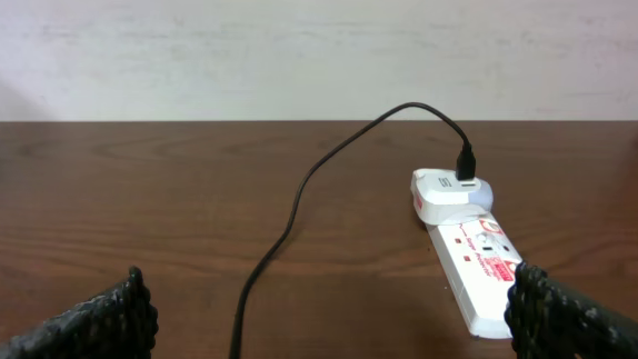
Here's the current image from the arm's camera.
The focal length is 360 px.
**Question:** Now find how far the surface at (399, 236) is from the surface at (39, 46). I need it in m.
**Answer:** 0.610

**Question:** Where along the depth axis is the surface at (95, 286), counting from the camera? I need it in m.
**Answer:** 0.316

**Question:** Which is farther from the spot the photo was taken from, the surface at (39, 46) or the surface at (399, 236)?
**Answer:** surface at (39, 46)

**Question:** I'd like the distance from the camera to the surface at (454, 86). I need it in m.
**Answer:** 0.589

